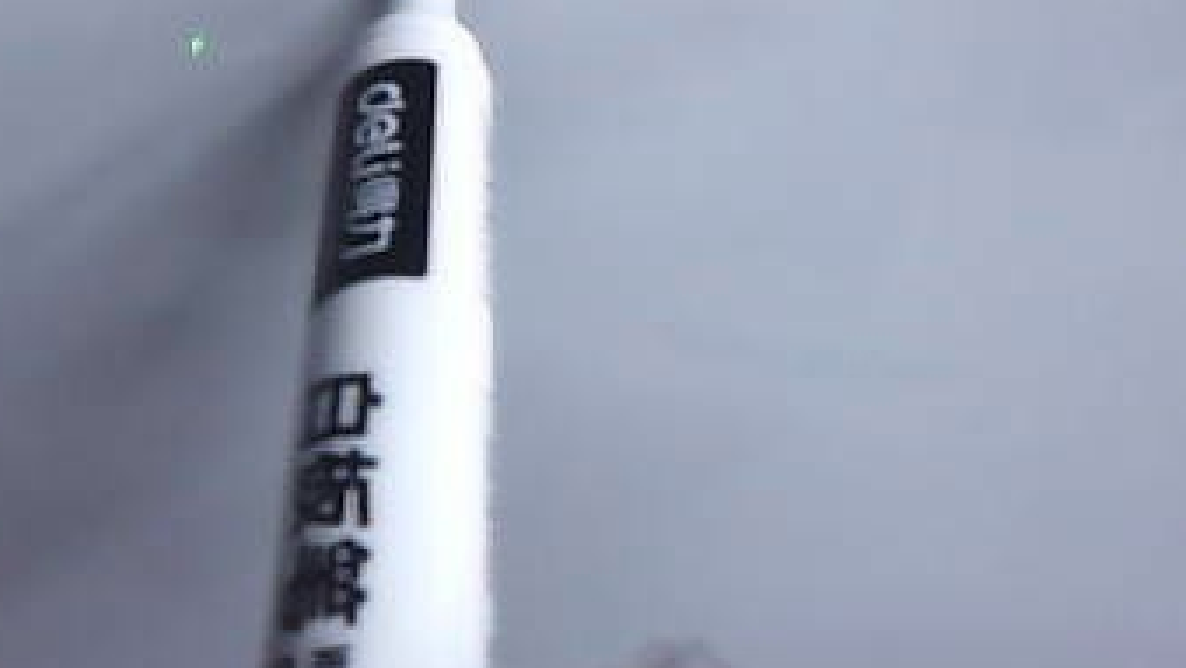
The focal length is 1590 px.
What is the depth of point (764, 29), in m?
0.158
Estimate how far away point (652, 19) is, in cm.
16.0
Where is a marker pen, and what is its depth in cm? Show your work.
Position in the image: (369, 442)
Opposite edges: (295, 452), (489, 479)
Span in the image = sqrt((489 - 295)^2 + (479 - 452)^2) = 196 px
Actual span ≈ 1.3 cm
Depth = focal length * actual span / span in the image = 1590 * 1.3 / 196 = 10.5 cm
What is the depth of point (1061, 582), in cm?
17.1
